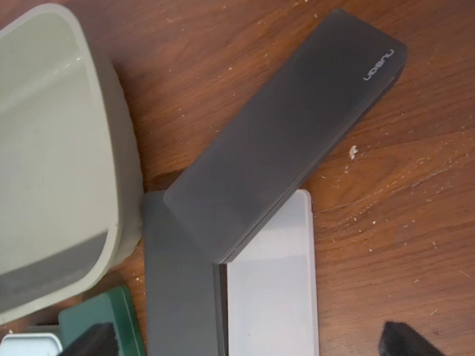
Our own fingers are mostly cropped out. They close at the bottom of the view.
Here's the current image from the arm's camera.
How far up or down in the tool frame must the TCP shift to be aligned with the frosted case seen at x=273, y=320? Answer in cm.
For the arm to point straight at the frosted case seen at x=273, y=320, its up/down shift in the tool frame is 10.0 cm down.
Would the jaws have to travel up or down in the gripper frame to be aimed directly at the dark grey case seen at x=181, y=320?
In the gripper frame, the vertical direction toward the dark grey case seen at x=181, y=320 is down.
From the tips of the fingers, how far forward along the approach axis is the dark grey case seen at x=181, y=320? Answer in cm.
Along where the gripper points, the separation between its tips and the dark grey case seen at x=181, y=320 is 10.5 cm.
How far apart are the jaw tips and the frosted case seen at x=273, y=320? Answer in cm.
The distance separating the frosted case seen at x=273, y=320 from the fingertips is 13.6 cm.
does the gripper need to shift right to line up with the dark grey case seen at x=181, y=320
No
